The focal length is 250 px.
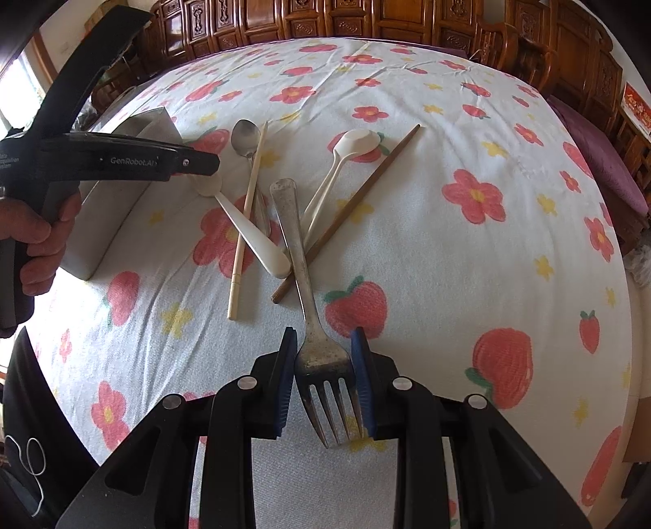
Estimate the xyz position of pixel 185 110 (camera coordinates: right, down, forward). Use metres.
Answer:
(-0.216, -0.255, 0.285)

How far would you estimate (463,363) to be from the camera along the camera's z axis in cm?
11.6

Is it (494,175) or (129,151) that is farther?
(494,175)

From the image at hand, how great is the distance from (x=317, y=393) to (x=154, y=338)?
117 millimetres

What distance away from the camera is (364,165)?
181mm

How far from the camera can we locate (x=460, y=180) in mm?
168

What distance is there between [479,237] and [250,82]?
380mm

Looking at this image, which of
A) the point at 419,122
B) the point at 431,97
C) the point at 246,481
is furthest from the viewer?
the point at 431,97

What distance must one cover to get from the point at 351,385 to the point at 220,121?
0.998ft

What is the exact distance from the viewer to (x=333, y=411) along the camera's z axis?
113 mm

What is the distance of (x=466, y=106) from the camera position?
22.0 centimetres

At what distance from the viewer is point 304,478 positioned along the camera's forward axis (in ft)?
0.33

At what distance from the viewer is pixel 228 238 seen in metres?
0.16

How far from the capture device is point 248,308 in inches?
5.59

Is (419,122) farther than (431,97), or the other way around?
(431,97)

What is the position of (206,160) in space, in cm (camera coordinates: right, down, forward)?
(-8.9, -8.6, 16.1)

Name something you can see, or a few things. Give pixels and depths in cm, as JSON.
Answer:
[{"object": "dark wooden chopstick", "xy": [357, 203], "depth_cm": 16.5}, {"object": "metal fork", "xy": [302, 285], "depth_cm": 13.7}, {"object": "white plastic spoon", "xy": [349, 151], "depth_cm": 18.1}, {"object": "pale chopstick", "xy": [238, 265], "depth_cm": 14.9}, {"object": "white tablecloth", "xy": [447, 264], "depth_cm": 14.1}, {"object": "metal spoon", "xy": [244, 136], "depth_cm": 20.1}]

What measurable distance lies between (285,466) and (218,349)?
0.08 metres
